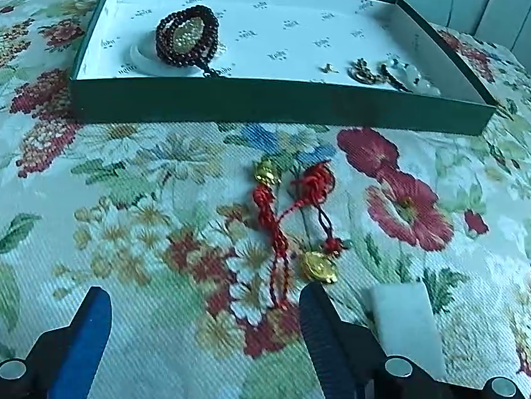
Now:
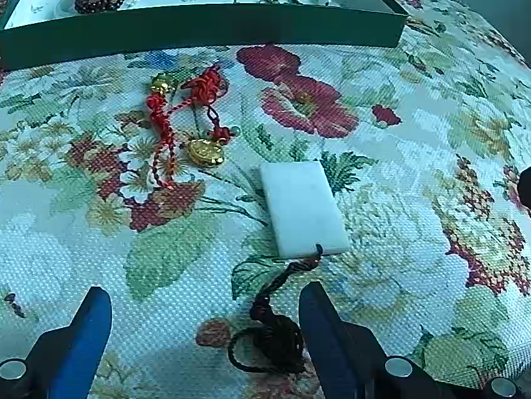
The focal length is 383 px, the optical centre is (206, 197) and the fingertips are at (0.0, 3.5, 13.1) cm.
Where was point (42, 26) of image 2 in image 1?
[129, 82]
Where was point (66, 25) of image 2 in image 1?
[157, 85]
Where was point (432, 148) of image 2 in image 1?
[512, 260]
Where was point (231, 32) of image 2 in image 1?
[332, 113]
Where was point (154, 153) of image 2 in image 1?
[265, 265]
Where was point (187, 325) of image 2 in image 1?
out of view
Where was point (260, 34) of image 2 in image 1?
[359, 117]
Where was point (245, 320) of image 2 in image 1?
out of view
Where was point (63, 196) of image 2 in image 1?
[165, 308]
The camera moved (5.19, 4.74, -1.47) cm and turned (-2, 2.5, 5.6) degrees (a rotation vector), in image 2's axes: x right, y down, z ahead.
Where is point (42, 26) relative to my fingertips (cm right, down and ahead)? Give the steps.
Match in image 1: (129, 82)
Lens distortion: too large to triangulate
Estimated depth ≈ 23.0 cm
Right of the camera ≈ -11.4 cm
Down from the camera ≈ -11.9 cm
Offset = (right, down, depth) - fingertips = (-11.4, -11.9, 23.0) - (0.0, 3.5, 13.1) = (-11.4, -15.4, 9.9) cm
Between the fingers? no
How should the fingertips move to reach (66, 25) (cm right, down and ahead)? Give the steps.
Match in image 1: (157, 85)
Lens distortion: too large to triangulate
Estimated depth ≈ 23.4 cm
Right of the camera ≈ -9.7 cm
Down from the camera ≈ -11.9 cm
Offset = (right, down, depth) - fingertips = (-9.7, -11.9, 23.4) - (0.0, 3.5, 13.1) = (-9.7, -15.4, 10.3) cm
Between the fingers? no
